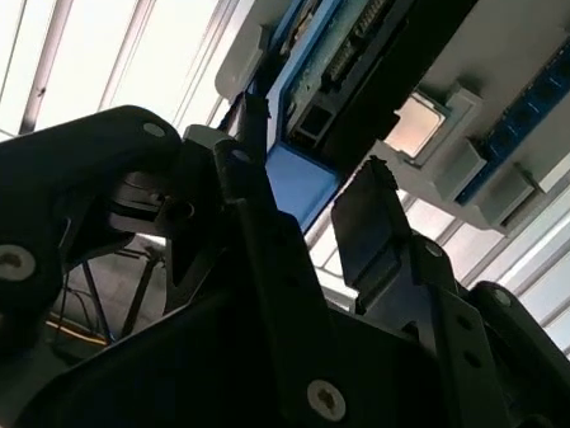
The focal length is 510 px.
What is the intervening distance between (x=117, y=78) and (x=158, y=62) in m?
0.027

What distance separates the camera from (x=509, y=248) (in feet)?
1.180

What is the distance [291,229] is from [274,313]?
24mm

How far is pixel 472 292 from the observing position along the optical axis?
11.9 centimetres

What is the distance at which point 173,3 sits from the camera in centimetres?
26.4

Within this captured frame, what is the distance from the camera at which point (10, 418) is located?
5.8cm

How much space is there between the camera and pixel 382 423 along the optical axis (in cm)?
7.5

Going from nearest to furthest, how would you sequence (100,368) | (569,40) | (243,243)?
1. (100,368)
2. (243,243)
3. (569,40)

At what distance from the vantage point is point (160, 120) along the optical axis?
0.356 feet

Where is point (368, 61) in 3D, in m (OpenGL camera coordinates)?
(0.021, 0.039, -0.126)

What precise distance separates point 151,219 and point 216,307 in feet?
0.105

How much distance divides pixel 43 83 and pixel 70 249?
244 mm

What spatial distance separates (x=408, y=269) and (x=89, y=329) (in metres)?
1.613

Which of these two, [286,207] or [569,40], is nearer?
[286,207]

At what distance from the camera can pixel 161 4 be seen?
0.265 m

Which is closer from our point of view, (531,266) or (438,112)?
(438,112)

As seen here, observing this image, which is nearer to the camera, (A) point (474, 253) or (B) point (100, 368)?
(B) point (100, 368)

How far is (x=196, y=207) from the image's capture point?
109mm

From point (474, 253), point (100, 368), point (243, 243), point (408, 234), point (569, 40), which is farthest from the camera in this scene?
point (474, 253)

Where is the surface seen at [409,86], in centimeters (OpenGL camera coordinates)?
(3.2, 3.3, -13.0)

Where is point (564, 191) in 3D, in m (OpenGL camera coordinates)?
(0.183, 0.015, -0.332)

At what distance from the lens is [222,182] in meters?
0.102

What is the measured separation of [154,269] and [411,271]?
1379 mm
